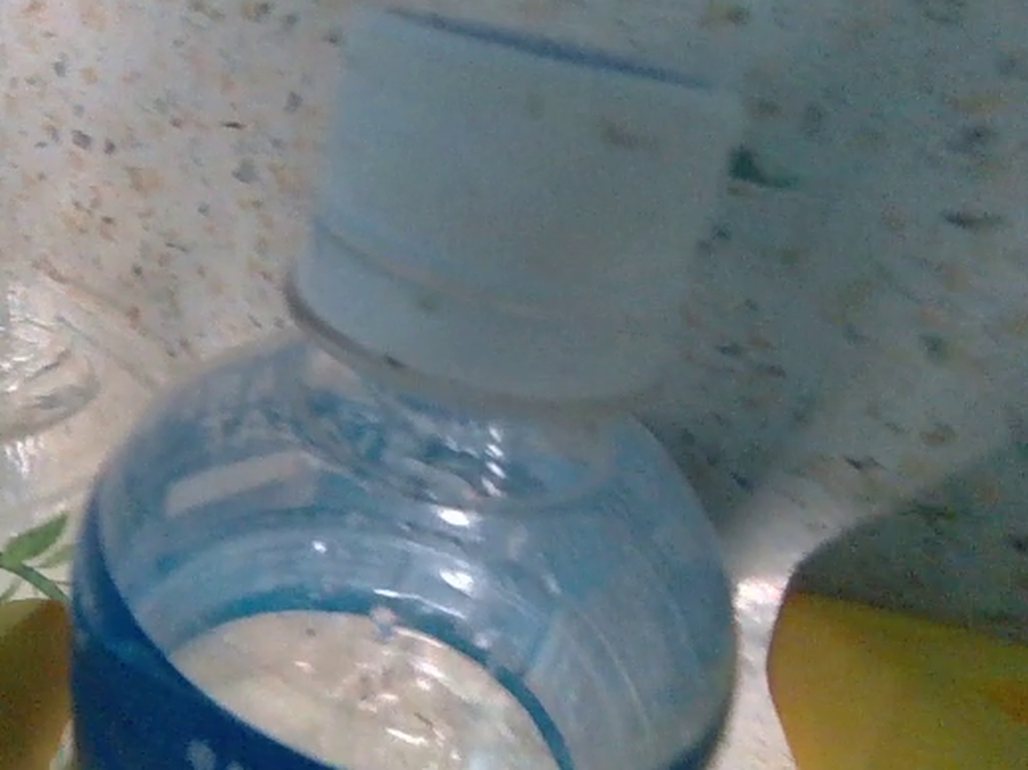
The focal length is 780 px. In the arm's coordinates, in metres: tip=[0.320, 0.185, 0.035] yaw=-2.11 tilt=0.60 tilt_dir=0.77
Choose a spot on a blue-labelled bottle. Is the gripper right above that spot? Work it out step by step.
Blue-labelled bottle: pixel (399, 578)
Spot straight below the gripper: (456, 605)
Error right in the picture: about -0.007 m
Error up in the picture: about 0.003 m
Picture right, in the arm's axes = (cos(yaw), sin(yaw)) = (cos(-2.11), sin(-2.11)) = (-0.513, -0.858)
Picture up, in the arm's axes = (-sin(yaw), cos(yaw)) = (0.858, -0.513)
Move = error right * picture right + error up * picture up = -0.007 * (-0.513, -0.858) + 0.003 * (0.858, -0.513) = (0.006, 0.004) m
Goal = tip + move = (0.320, 0.185) + (0.006, 0.004) = (0.326, 0.189) m
Distance to move = sqrt(0.006^2 + 0.004^2) = 0.007 m
Lined up (within 0.02 m)? 0.007 < 0.02, so yes
